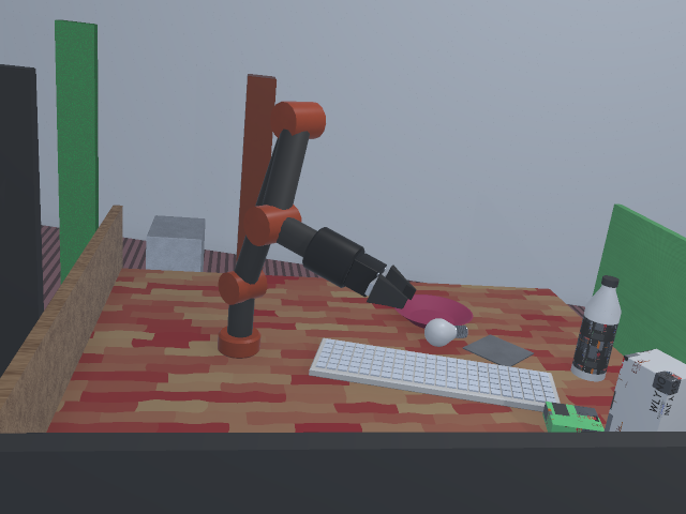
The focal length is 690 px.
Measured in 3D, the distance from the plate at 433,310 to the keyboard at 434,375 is 1.1 feet.
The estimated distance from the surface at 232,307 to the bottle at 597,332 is 2.2 feet.
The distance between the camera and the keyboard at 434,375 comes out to 4.0 feet.
